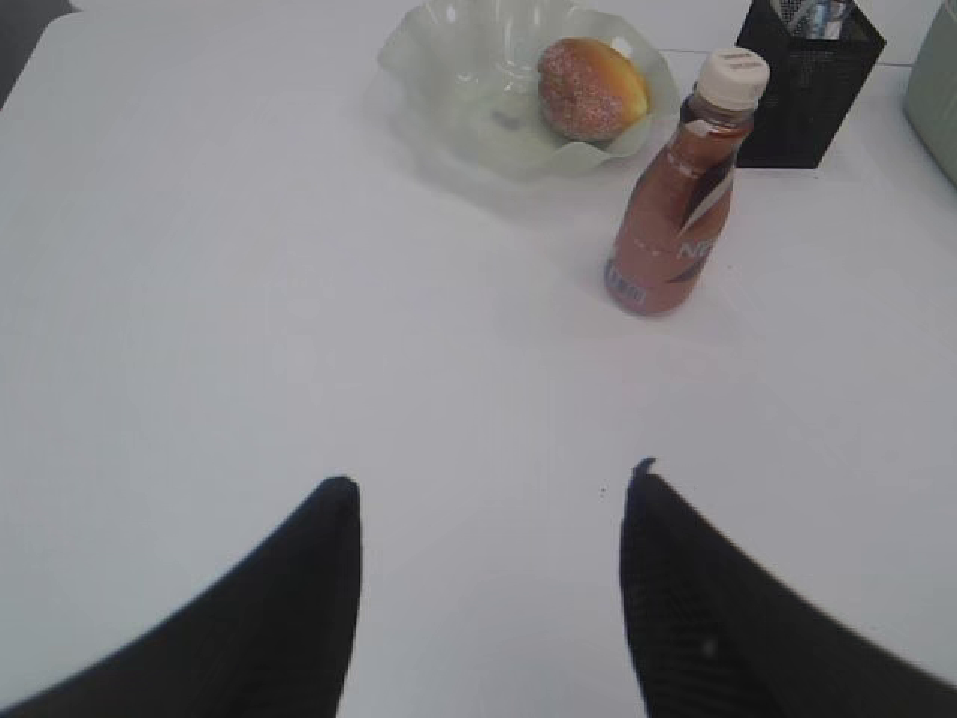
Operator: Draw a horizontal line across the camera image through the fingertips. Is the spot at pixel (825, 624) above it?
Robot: No.
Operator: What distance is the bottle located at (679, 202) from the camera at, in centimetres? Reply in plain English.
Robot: The camera's distance to the bottle located at (679, 202) comes out to 40 cm.
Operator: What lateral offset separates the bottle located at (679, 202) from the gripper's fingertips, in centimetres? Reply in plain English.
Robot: To line the gripper up with the bottle located at (679, 202), it needs to move 11 cm right.
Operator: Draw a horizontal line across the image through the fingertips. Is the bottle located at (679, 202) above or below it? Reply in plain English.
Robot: The bottle located at (679, 202) appears above the fingertips in the image.
